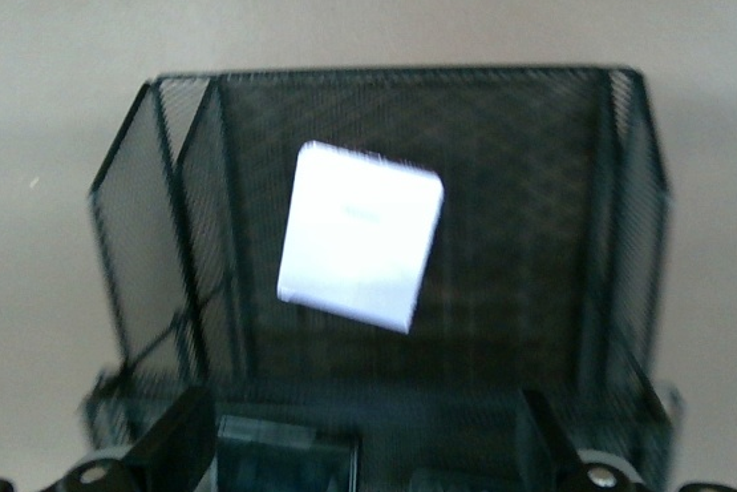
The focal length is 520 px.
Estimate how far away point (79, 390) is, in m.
0.416
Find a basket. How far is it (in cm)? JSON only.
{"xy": [614, 228], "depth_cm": 27.4}
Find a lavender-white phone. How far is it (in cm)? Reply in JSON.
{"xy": [359, 237], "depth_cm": 25.8}
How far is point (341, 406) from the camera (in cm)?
22.6
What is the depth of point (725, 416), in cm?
35.7
